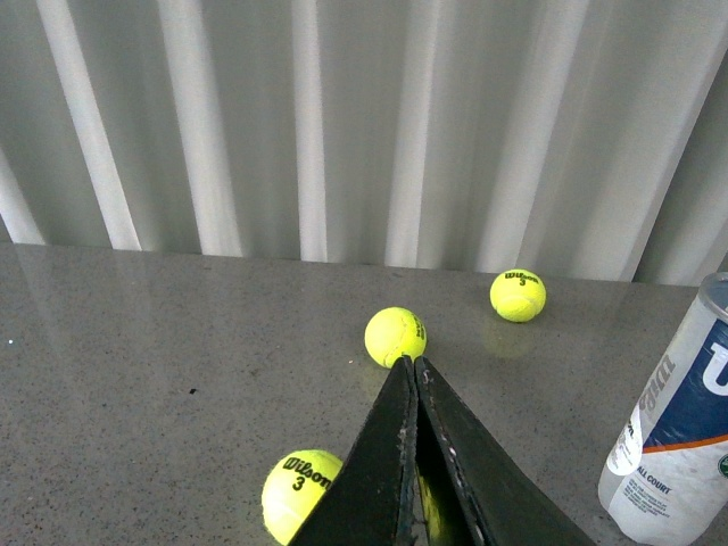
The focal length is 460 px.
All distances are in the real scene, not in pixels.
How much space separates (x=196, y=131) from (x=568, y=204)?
523mm

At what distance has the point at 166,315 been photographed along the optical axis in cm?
55.9

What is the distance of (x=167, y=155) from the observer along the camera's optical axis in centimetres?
63.9

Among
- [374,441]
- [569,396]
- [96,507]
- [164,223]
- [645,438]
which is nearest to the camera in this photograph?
[374,441]

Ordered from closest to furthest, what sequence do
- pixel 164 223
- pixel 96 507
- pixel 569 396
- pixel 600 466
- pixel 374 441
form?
1. pixel 374 441
2. pixel 96 507
3. pixel 600 466
4. pixel 569 396
5. pixel 164 223

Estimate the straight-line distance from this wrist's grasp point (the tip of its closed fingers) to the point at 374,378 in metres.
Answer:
0.393

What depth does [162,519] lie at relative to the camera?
0.342 m

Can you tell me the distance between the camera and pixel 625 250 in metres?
0.667

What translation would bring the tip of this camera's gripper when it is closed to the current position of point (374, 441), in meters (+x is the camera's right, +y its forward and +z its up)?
(-0.007, -0.030, -0.004)

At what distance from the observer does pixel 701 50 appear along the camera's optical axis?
1.701ft

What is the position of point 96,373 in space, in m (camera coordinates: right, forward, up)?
(-0.277, 0.467, -0.098)

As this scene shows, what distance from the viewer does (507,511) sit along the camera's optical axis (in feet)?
0.196

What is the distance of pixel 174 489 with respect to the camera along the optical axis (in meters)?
0.363

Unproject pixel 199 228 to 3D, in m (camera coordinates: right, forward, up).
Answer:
(-0.248, 0.686, 0.078)

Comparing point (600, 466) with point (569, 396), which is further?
point (569, 396)

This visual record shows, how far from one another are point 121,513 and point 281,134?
46.2cm

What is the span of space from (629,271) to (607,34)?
0.340 meters

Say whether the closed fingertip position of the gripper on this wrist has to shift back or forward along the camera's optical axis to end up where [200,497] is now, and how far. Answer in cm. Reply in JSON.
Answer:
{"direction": "forward", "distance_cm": 25.7}

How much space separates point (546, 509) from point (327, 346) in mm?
474

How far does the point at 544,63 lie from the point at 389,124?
19.8cm

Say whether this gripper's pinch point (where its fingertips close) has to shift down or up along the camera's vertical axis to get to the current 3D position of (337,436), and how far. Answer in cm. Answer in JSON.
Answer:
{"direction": "down", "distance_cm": 12.3}

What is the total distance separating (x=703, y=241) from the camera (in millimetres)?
652

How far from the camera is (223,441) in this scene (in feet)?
1.327

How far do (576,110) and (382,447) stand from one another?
61.7 cm

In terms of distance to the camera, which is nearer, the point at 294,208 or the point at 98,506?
the point at 98,506

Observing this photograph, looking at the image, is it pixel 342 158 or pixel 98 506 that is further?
pixel 342 158

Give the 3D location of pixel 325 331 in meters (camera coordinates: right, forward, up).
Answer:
(-0.046, 0.551, -0.063)
